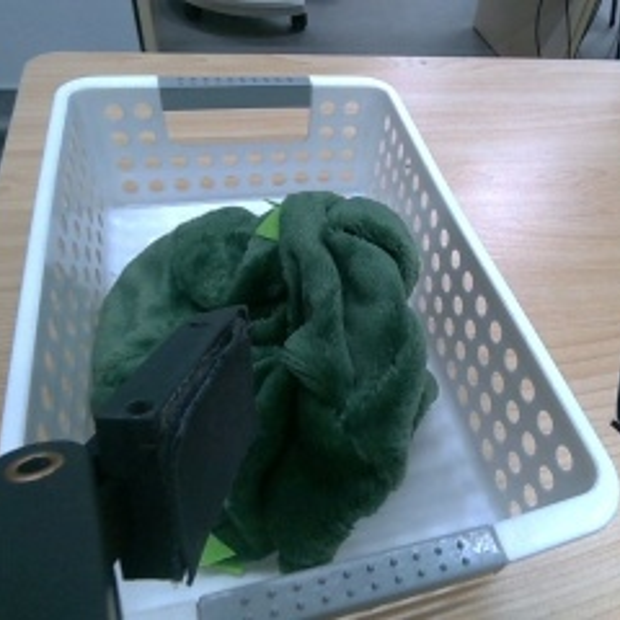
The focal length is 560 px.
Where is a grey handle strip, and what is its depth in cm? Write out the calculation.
Pixel: (187, 94)
Edges: (161, 94), (311, 94)
Size in pixels = 311 - 161 = 150 px
True size ≈ 7.8 cm
Distance = focal length * true size / size in pixels = 560 * 7.8 / 150 = 29.1 cm
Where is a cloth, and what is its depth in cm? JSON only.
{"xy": [321, 275], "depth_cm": 19.3}
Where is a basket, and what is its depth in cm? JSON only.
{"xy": [507, 492], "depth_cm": 22.7}
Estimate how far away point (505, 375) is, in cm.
22.1
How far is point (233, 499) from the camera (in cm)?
18.6
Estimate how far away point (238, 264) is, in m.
0.234
